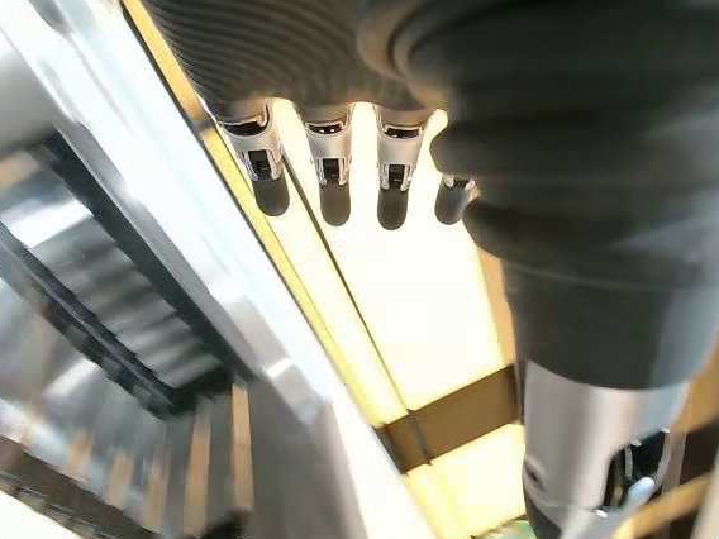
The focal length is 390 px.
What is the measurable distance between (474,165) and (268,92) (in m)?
0.052

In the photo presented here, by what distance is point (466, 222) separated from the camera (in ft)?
0.231

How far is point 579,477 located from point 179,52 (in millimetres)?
112

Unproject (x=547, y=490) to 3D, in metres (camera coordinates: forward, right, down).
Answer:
(0.076, 0.037, 0.044)

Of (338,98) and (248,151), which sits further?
(248,151)

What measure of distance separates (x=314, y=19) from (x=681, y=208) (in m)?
0.058

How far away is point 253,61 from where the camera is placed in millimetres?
80

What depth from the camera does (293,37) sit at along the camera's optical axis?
7.2 centimetres

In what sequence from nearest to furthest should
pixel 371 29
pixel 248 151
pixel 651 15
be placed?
pixel 651 15
pixel 371 29
pixel 248 151

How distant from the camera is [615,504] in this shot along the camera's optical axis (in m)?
0.071

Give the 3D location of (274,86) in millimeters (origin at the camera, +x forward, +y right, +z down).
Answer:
(87, -18, -38)

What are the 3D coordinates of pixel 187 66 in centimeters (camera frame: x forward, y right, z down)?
(8.6, -3.6, -4.2)

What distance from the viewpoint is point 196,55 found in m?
0.082

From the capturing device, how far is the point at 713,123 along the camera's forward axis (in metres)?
0.044

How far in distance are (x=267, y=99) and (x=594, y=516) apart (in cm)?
11.2

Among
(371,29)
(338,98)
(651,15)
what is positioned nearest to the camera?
(651,15)

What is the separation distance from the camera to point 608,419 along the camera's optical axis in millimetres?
62

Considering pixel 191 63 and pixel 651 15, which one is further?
pixel 191 63

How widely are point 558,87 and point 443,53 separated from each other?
16mm

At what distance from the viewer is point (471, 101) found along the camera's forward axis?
0.187 feet

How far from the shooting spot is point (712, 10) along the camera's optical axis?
0.040m

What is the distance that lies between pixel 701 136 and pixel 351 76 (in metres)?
0.057

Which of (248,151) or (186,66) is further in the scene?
(248,151)
